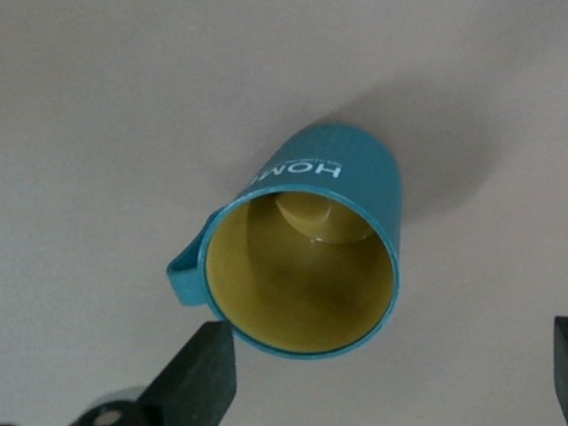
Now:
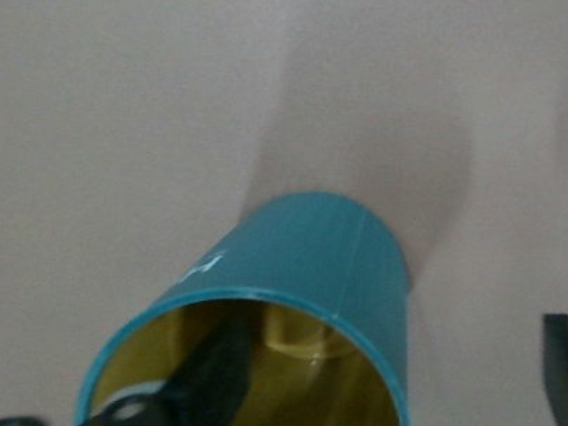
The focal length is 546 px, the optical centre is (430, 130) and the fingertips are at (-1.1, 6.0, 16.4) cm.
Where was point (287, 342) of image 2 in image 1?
[296, 214]
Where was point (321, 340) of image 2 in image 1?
[328, 226]
